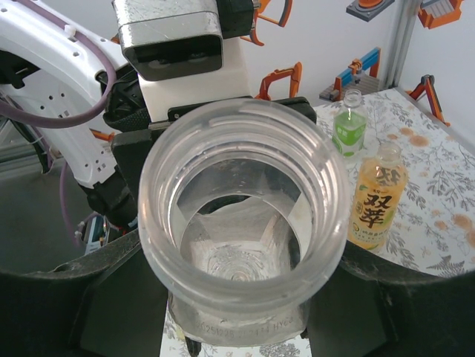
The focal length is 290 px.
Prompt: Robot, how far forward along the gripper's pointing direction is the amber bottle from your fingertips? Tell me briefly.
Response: About 0.16 metres along the axis.

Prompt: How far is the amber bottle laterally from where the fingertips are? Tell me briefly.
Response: Roughly 0.19 metres right for the amber bottle.

